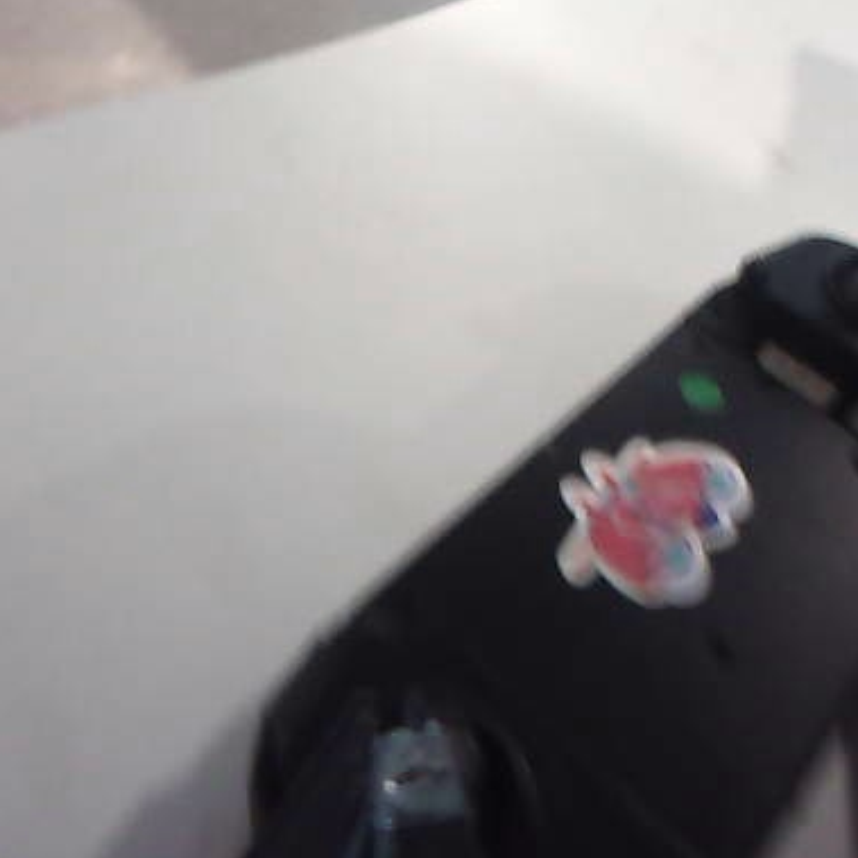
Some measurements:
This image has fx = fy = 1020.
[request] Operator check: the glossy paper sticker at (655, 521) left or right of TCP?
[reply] right
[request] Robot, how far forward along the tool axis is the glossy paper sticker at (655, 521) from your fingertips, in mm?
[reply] 108 mm
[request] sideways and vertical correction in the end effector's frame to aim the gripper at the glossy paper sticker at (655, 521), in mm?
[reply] right: 45 mm, down: 66 mm
